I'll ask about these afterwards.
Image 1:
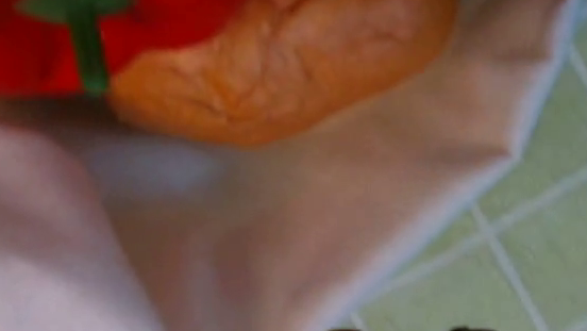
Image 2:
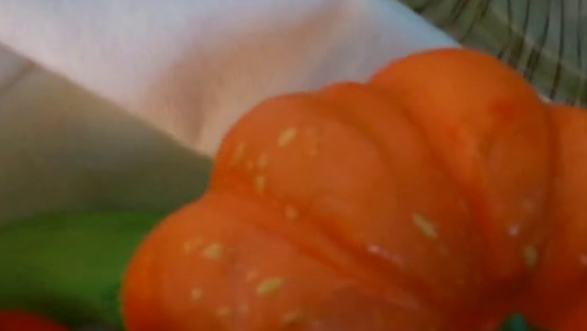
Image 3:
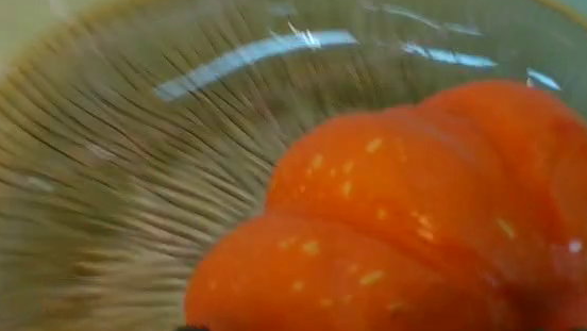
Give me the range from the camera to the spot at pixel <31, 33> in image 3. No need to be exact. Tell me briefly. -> I'd say 0.31m.
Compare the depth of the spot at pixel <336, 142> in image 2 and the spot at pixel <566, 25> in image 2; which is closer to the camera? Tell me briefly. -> The closer one is the spot at pixel <336, 142> in image 2.
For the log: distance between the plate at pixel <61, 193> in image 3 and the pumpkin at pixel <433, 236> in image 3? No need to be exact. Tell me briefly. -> My estimate is 0.17m.
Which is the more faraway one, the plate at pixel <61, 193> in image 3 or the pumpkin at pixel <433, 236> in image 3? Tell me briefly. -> the plate
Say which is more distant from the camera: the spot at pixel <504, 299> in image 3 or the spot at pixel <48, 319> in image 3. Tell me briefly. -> Looks like the spot at pixel <48, 319> in image 3.
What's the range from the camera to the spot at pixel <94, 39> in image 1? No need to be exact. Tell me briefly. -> I'd say 0.19m.
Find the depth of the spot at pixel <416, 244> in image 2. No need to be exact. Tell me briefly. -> Around 0.10m.
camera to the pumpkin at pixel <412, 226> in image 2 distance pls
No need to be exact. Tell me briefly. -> 0.10m.
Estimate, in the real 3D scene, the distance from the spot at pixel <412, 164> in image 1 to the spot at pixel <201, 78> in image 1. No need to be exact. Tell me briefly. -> Roughly 0.06m in a straight line.
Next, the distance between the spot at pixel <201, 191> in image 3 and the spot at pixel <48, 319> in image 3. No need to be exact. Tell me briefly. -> Roughly 0.06m in a straight line.
